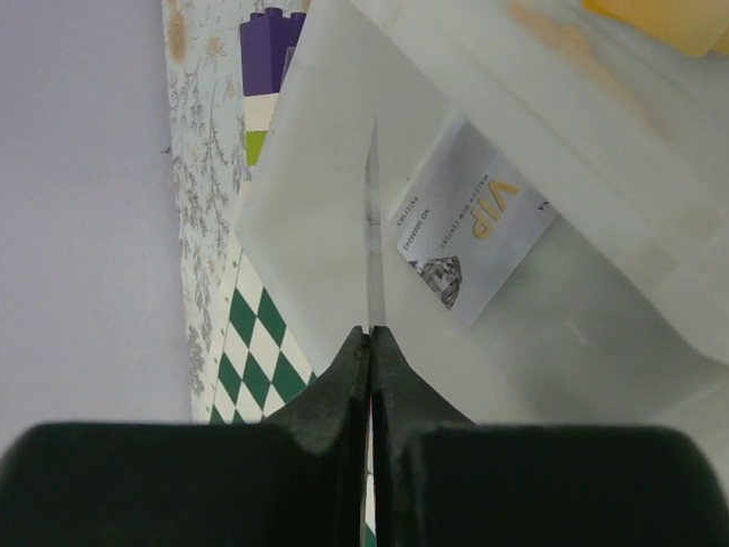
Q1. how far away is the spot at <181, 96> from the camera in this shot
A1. 42.2 cm

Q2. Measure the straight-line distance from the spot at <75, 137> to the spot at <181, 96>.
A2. 9.3 cm

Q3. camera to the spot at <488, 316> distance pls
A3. 21.2 cm

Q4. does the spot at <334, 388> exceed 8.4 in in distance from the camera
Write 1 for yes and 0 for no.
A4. 0

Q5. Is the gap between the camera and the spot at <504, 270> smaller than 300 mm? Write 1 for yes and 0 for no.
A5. 1

